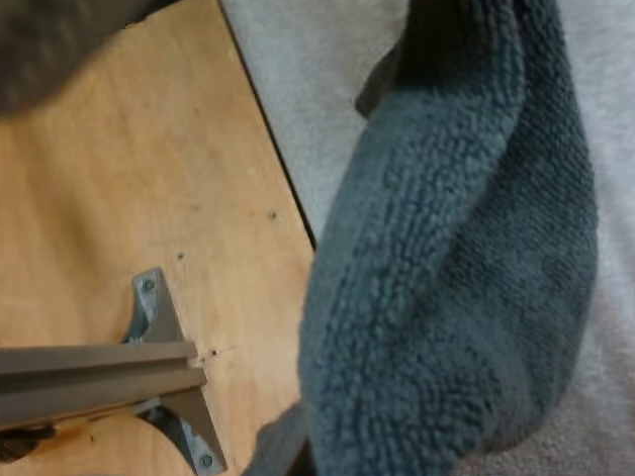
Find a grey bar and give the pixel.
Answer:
[86,372]

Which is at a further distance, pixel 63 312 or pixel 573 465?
pixel 63 312

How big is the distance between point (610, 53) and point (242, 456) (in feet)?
1.088

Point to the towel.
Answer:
(450, 300)

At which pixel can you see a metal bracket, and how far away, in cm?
(163, 321), 40.6 cm

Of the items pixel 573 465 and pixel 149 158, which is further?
pixel 149 158

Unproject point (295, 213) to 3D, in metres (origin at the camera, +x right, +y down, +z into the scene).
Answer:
(-0.014, -0.016, 0.397)

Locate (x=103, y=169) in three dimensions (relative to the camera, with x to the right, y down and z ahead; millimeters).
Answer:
(-149, -48, 434)

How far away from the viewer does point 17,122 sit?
45.6 centimetres

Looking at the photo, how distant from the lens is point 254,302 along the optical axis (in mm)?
394

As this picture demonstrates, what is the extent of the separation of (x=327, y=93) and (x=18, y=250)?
0.242 metres

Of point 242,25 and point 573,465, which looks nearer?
point 573,465

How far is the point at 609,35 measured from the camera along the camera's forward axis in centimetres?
37.3

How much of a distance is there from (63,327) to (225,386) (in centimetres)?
12.3

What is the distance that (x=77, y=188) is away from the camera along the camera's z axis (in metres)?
0.437

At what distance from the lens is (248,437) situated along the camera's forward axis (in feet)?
1.254

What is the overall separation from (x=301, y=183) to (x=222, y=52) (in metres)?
0.110

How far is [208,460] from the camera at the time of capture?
383 millimetres

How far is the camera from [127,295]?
0.416 metres

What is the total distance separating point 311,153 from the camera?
0.401 m
